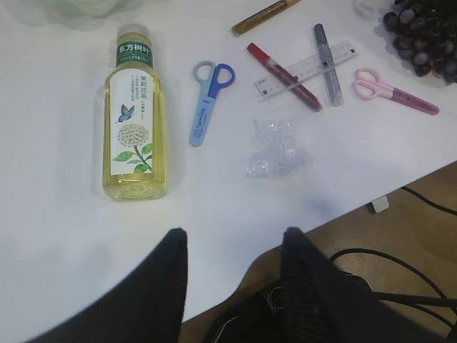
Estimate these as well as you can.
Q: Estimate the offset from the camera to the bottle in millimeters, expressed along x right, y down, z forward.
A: (-92, -38, 348)
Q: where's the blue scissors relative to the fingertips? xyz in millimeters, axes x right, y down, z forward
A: (-29, -106, 314)
